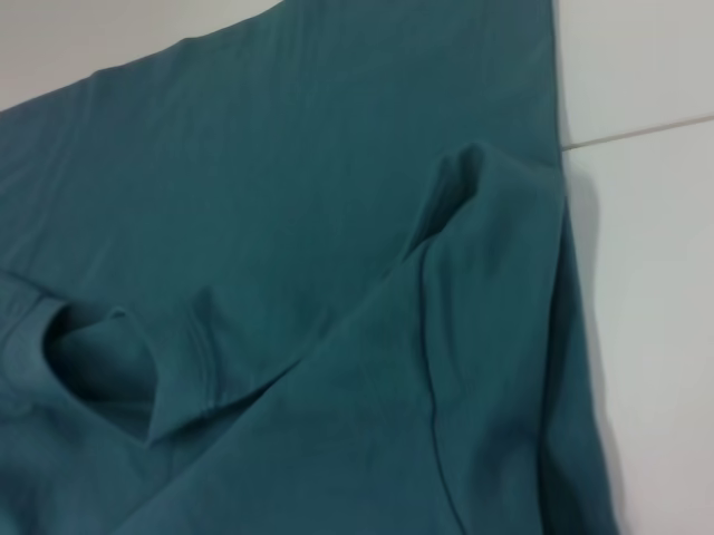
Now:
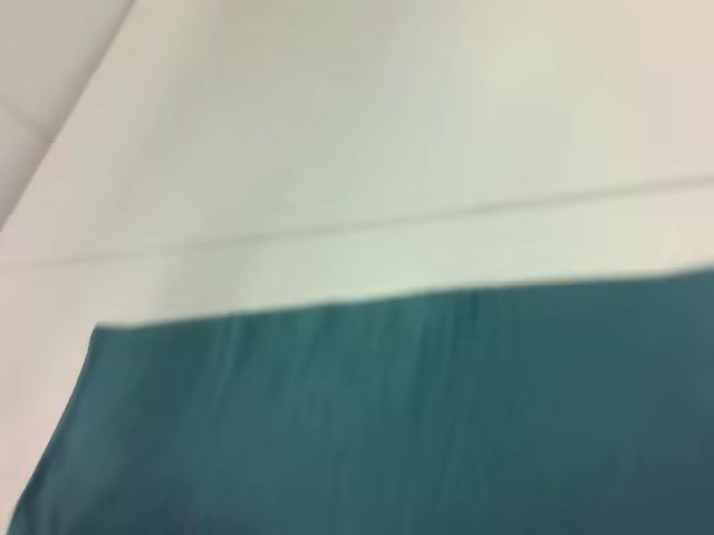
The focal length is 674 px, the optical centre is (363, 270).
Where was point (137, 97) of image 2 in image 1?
out of view
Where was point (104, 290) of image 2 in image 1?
out of view
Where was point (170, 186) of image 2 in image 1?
out of view
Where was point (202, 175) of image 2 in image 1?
out of view
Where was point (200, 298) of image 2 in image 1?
out of view
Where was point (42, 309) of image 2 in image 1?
out of view
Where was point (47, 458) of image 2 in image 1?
out of view
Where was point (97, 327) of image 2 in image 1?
out of view
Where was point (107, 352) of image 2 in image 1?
out of view
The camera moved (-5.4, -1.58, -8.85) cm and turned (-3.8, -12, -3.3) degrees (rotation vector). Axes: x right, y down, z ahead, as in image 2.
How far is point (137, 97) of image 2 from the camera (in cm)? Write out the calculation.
Match in image 1: out of view, so can't triangulate
Estimated depth ≈ 89.4 cm
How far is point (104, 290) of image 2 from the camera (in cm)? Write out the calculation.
Match in image 1: out of view, so can't triangulate
Estimated depth ≈ 67.8 cm
